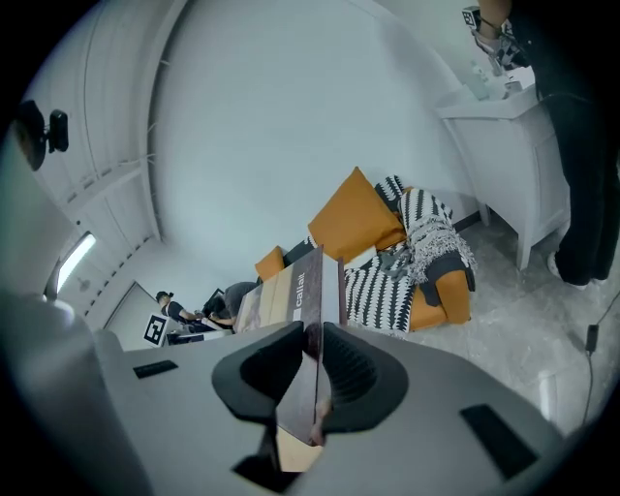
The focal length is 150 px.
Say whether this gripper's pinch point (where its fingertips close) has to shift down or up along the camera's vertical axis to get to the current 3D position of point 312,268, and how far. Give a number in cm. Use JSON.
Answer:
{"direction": "up", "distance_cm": 3.7}

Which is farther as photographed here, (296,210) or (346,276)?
(296,210)

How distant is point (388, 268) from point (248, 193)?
1.20 m

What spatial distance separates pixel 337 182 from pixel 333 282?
0.93 m

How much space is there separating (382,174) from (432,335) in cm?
98.1

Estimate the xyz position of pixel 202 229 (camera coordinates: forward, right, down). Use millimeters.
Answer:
(1727, -1522, -317)

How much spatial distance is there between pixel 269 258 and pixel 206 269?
214.3 centimetres

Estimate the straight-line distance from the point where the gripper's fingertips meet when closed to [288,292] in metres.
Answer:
0.04

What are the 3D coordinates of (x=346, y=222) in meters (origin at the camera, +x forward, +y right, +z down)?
(0.840, 0.189, -0.175)

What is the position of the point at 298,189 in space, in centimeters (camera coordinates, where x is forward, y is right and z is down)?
(101.9, -11.0, -45.8)

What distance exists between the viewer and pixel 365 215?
74.6 centimetres

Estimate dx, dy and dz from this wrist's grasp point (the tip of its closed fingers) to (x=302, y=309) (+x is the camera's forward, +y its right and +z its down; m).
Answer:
(0.017, -0.003, -0.003)

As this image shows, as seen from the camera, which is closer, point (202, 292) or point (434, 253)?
point (434, 253)

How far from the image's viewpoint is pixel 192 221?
169.6 cm

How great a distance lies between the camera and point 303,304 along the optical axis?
0.413 ft

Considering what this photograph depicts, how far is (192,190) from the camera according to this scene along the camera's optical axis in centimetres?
130.2

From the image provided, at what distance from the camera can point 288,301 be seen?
0.14 meters

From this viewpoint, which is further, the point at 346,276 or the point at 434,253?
the point at 346,276

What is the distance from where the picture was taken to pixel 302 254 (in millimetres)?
1348

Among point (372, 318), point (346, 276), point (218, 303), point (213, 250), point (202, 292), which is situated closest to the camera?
point (372, 318)

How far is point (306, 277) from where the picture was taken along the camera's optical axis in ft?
0.45

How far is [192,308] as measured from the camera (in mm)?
2363

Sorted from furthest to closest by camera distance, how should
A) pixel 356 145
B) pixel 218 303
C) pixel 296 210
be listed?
pixel 218 303 > pixel 296 210 > pixel 356 145

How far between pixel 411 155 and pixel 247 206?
4.329 feet

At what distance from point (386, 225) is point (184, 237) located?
3.00m

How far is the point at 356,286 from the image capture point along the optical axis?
0.82 m

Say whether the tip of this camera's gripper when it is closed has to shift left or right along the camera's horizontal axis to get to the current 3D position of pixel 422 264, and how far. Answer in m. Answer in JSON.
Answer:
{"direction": "right", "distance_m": 0.352}
